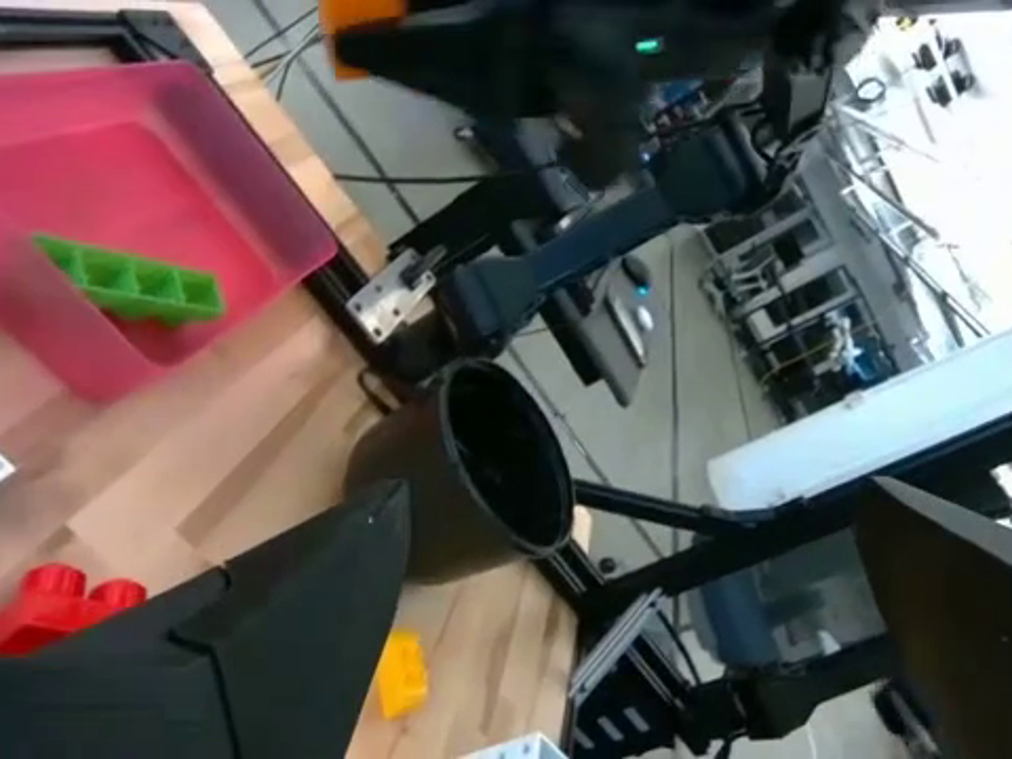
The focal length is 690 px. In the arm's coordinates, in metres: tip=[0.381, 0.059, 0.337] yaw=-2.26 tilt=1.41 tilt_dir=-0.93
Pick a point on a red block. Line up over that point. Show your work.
Red block: at (49, 610)
Spot straight below the gripper: left of the image
Gap right in the image ≈ 0.010 m
Gap up in the image ≈ 0.115 m
Image right, in the arm's axes = (cos(yaw), sin(yaw)) = (cos(-2.26), sin(-2.26)) = (-0.636, -0.772)
Image up, in the arm's axes = (-sin(yaw), cos(yaw)) = (0.772, -0.636)
Move = gap right · image right + gap up · image up = 0.010 · (-0.636, -0.772) + 0.115 · (0.772, -0.636) = (0.082, -0.081) m
New position = tip + move = (0.381, 0.059) + (0.082, -0.081) = (0.463, -0.022) m
Length of the move = √(0.082² + (-0.081)²) = 0.115 m
Already lined up (within 0.02 m)? 0.115 ≥ 0.02, so no
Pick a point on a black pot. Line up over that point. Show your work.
Black pot: at (479, 515)
Spot straight below the gripper: left of the image
Gap right in the image ≈ 0.187 m
Gap up in the image ≈ 0.260 m
Image right, in the arm's axes = (cos(yaw), sin(yaw)) = (cos(-2.26), sin(-2.26)) = (-0.636, -0.772)
Image up, in the arm's axes = (-sin(yaw), cos(yaw)) = (0.772, -0.636)
Move = gap right · image right + gap up · image up = 0.187 · (-0.636, -0.772) + 0.260 · (0.772, -0.636) = (0.082, -0.310) m
New position = tip + move = (0.381, 0.059) + (0.082, -0.310) = (0.463, -0.251) m
Length of the move = √(0.082² + (-0.310)²) = 0.321 m
Already lined up (within 0.02 m)? 0.321 ≥ 0.02, so no
